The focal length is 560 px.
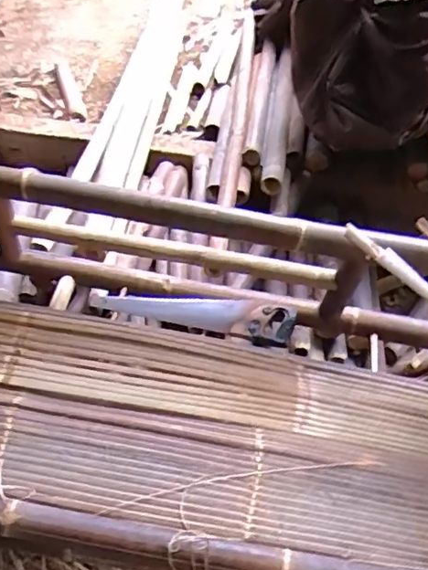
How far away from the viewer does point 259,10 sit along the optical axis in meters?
2.417

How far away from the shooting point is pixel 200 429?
1.179 metres

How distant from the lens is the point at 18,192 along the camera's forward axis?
121.6 cm

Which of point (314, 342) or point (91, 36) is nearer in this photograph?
point (314, 342)

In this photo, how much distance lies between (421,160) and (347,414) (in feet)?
2.686

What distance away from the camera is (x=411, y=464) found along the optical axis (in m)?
1.190

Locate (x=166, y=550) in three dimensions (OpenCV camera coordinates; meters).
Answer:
(-0.088, 0.496, 1.019)

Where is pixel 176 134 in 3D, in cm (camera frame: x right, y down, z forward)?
(-13.5, -53.1, 201.5)

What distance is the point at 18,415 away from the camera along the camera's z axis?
1.153 metres

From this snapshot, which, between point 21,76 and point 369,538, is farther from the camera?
point 21,76

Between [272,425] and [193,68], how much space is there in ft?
4.958

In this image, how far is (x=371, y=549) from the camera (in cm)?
107.7

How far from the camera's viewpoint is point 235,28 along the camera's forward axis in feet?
8.187

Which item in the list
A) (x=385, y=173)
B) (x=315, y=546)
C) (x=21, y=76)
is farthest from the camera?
(x=21, y=76)

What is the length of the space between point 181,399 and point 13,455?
365 mm

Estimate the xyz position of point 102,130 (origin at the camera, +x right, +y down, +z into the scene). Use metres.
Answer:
(-0.382, -0.531, 1.948)

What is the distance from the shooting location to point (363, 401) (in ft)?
4.225

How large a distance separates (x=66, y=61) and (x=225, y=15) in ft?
2.870

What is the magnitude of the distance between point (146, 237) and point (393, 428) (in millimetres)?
716

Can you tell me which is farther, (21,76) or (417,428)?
(21,76)

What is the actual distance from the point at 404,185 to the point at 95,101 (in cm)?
113.9

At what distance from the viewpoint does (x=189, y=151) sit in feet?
6.596

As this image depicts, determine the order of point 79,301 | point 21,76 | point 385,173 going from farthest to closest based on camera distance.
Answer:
point 21,76 → point 385,173 → point 79,301
